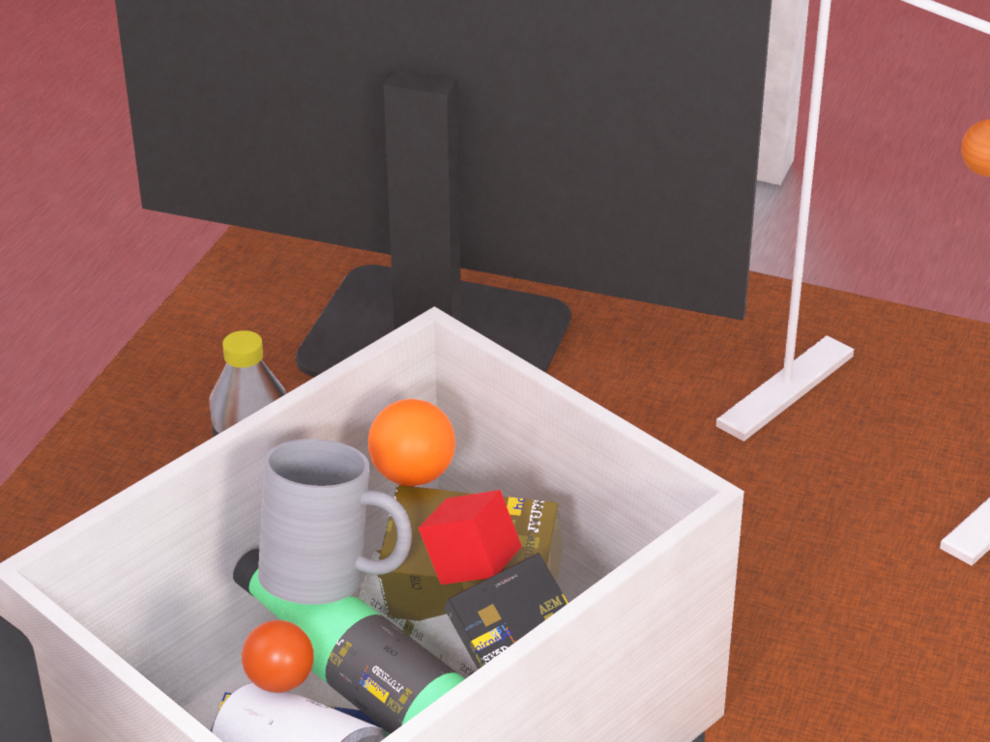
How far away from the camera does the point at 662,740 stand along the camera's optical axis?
150.5cm

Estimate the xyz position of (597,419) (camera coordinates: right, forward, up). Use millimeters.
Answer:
(72, 1489, -34)

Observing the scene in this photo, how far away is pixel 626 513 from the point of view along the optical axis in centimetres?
151.6

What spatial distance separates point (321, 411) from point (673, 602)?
0.296 meters

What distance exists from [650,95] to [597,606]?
0.506 metres

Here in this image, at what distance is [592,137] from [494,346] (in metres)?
0.260

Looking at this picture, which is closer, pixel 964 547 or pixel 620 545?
pixel 620 545

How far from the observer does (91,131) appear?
11.541 ft

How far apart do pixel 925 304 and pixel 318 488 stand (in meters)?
1.880

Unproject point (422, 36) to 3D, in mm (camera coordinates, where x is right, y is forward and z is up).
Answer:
(-59, 1724, 273)

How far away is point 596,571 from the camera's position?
1.576 meters

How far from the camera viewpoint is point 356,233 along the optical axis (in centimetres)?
187.0

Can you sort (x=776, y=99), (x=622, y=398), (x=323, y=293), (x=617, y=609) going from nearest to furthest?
(x=617, y=609), (x=622, y=398), (x=323, y=293), (x=776, y=99)

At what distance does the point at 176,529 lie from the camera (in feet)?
4.825

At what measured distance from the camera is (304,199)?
1.865 meters

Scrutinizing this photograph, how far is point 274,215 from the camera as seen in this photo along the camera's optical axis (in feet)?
6.193

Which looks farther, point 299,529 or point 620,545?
point 620,545
